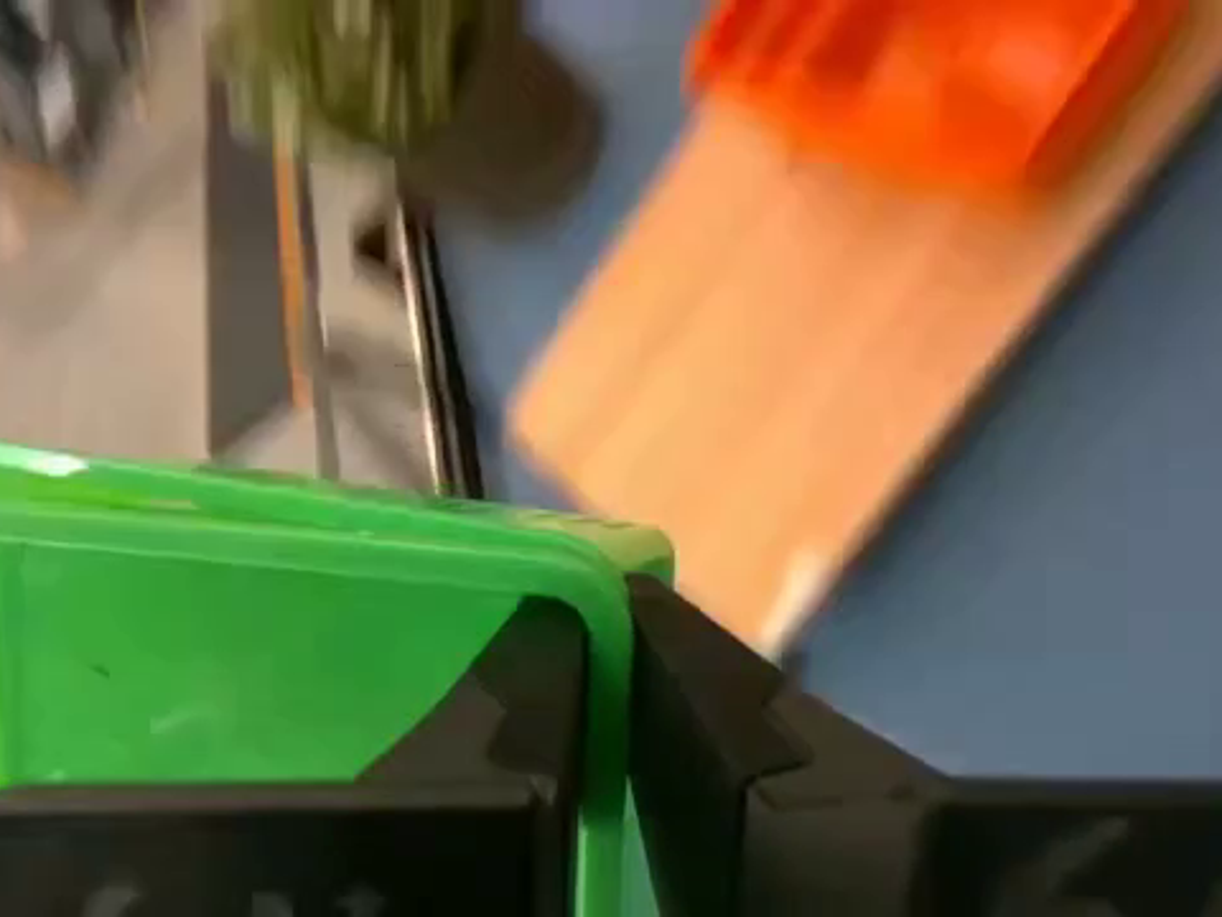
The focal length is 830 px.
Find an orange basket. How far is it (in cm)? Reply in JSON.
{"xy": [961, 92], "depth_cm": 32.2}
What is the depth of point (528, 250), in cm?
51.8
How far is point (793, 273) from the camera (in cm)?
35.4
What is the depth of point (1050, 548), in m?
0.302
